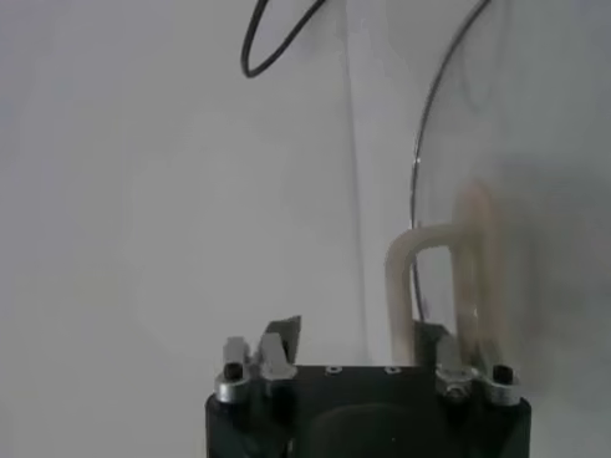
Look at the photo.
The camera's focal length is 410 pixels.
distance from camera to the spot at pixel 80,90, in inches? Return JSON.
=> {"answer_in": 16.8}
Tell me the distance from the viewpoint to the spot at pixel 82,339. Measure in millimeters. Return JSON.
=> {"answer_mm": 498}
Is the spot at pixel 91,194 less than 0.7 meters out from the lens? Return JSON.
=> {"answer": true}
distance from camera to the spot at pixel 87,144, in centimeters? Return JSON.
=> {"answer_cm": 44.1}
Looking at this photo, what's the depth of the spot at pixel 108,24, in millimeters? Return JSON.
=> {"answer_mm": 414}
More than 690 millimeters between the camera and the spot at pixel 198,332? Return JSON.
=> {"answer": false}
